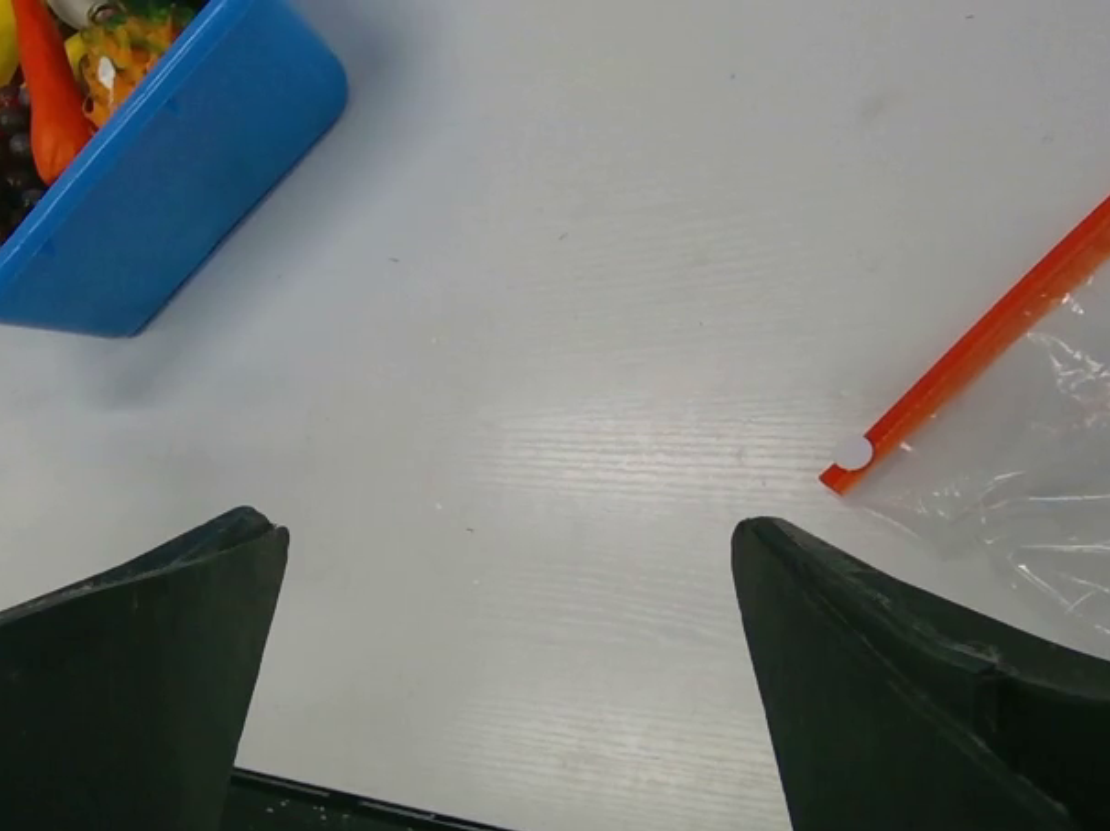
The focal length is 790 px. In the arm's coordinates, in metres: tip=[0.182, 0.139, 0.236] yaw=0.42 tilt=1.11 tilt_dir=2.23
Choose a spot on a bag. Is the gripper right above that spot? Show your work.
Bag: at (1103, 467)
Where the gripper would land: (732, 564)
Error right in the picture ≈ 0.144 m
Error up in the picture ≈ 0.036 m
Picture right, in the arm's axes = (cos(yaw), sin(yaw)) = (cos(0.42), sin(0.42)) = (0.913, 0.408)
Picture up, in the arm's axes = (-sin(yaw), cos(yaw)) = (-0.408, 0.913)
Move = error right × picture right + error up × picture up = 0.144 × (0.913, 0.408) + 0.036 × (-0.408, 0.913) = (0.117, 0.092) m
Target = tip + move = (0.182, 0.139) + (0.117, 0.092) = (0.299, 0.231) m
Distance to move = √(0.117² + 0.092²) = 0.149 m
Lined up (within 0.02 m)? 0.149 ≥ 0.02, so no
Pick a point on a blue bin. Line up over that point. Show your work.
Blue bin: at (235, 105)
Where the gripper would land: (732, 564)
Error right in the picture ≈ -0.248 m
Error up in the picture ≈ 0.253 m
Picture right, in the arm's axes = (cos(yaw), sin(yaw)) = (cos(0.42), sin(0.42)) = (0.913, 0.408)
Picture up, in the arm's axes = (-sin(yaw), cos(yaw)) = (-0.408, 0.913)
Move = error right × picture right + error up × picture up = -0.248 × (0.913, 0.408) + 0.253 × (-0.408, 0.913) = (-0.330, 0.130) m
Target = tip + move = (0.182, 0.139) + (-0.330, 0.130) = (-0.148, 0.269) m
Distance to move = √((-0.330)² + 0.130²) = 0.355 m
Already lined up (within 0.02 m)? 0.355 ≥ 0.02, so no
